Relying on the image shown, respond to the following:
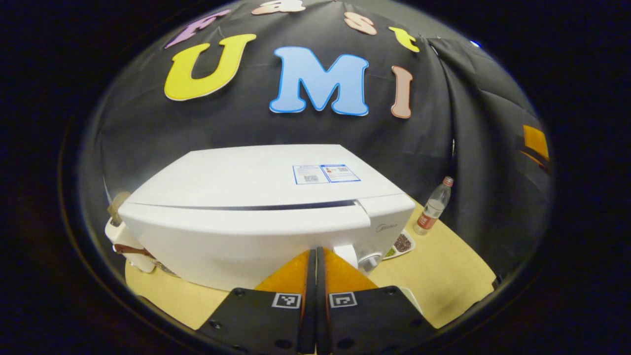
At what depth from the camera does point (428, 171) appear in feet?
2.54

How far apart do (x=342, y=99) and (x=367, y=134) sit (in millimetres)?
191

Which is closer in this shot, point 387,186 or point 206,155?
point 387,186

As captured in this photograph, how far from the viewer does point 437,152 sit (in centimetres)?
72.2

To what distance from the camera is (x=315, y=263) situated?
0.11 metres

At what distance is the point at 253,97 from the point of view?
1.362 ft

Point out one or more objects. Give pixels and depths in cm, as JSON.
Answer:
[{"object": "boxy white microwave oven", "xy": [256, 217], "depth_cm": 13.3}]

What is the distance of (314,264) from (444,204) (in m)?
0.48

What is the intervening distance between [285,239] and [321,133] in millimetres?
486

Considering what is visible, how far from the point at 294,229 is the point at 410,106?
2.627ft

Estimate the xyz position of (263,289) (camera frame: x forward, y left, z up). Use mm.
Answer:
(72, 33, -78)

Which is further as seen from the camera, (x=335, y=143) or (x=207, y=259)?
(x=335, y=143)

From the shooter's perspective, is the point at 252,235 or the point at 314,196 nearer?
the point at 252,235

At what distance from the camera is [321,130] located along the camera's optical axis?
0.54 meters

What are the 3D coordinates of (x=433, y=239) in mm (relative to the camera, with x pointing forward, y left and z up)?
(404, -412, -236)

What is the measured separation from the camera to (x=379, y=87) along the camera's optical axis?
20.24 inches

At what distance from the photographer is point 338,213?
15.0cm

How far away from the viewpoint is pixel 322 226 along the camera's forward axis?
0.13m
